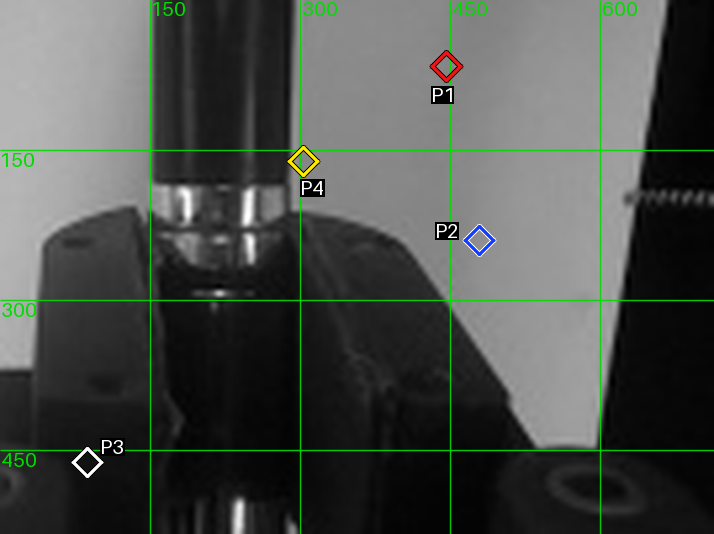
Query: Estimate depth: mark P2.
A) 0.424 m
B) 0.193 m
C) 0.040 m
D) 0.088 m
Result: B)
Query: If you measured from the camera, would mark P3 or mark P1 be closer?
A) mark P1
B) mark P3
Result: B)
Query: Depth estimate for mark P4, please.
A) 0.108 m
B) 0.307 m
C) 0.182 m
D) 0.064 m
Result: C)
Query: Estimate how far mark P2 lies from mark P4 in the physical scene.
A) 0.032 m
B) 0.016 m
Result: A)
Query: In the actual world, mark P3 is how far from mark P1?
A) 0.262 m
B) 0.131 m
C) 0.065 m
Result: B)
